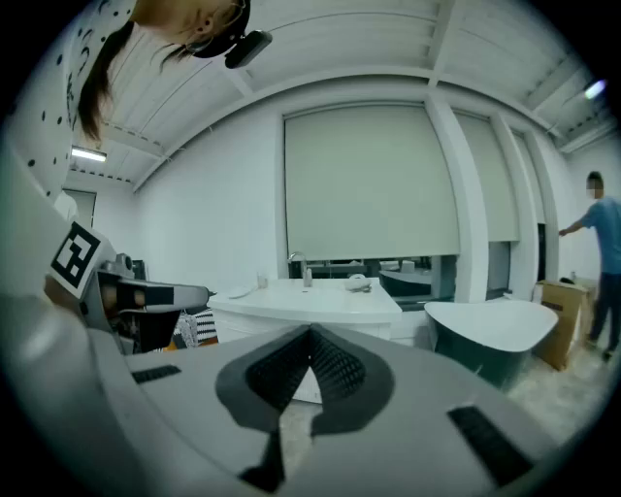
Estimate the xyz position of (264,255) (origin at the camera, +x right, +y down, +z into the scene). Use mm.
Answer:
(-395, 65, 1179)

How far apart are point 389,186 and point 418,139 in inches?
24.45

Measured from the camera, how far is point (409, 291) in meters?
1.604

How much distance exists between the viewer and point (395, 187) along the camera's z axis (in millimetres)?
1105

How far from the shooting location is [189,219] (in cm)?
140.1

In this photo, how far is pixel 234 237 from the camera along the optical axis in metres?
1.238

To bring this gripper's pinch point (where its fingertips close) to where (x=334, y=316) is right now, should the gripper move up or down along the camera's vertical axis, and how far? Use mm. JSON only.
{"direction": "down", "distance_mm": 236}

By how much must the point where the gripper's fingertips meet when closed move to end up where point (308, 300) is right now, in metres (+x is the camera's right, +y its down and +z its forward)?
(-0.016, 0.252, 0.713)

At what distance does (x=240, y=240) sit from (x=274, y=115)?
1.287 meters

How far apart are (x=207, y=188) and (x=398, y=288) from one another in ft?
8.494

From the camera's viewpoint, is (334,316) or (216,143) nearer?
(334,316)

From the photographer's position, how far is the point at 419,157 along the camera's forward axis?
3.370 ft

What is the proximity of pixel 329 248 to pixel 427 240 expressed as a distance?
865 mm

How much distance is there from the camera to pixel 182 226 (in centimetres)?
143.7

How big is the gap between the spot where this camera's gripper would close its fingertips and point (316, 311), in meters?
0.533

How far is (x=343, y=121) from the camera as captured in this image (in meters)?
1.162

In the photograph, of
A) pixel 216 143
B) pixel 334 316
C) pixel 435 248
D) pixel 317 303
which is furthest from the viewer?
pixel 216 143

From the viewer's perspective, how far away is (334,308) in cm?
68.3

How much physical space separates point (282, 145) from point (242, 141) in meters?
0.429

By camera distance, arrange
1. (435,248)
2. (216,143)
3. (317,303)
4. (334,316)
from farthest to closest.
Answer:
1. (216,143)
2. (435,248)
3. (317,303)
4. (334,316)

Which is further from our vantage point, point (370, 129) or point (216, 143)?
point (216, 143)

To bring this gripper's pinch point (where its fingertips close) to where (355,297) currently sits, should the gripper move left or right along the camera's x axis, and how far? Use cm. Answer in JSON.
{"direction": "right", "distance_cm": 25.3}

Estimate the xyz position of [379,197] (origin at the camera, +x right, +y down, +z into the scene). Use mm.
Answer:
(576, -428, 1142)

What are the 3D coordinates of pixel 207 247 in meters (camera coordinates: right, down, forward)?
(-1.087, -0.009, 1.328)

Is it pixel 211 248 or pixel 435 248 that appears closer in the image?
pixel 435 248

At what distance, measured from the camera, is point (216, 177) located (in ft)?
4.219

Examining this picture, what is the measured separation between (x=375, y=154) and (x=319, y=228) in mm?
849
